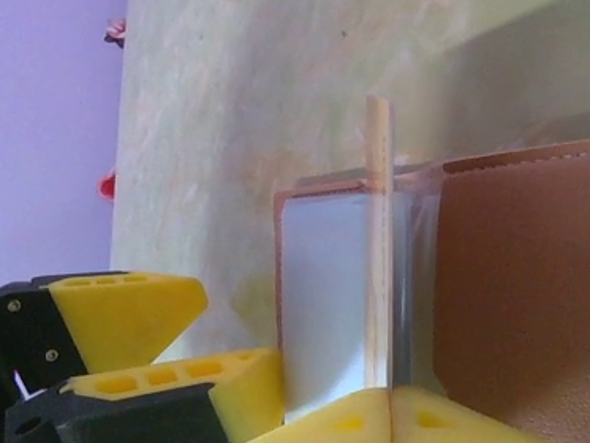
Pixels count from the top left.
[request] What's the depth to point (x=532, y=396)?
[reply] About 9.9 cm
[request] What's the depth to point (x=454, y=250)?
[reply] About 11.6 cm
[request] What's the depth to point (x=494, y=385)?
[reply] About 10.7 cm
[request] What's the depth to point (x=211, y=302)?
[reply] About 30.7 cm
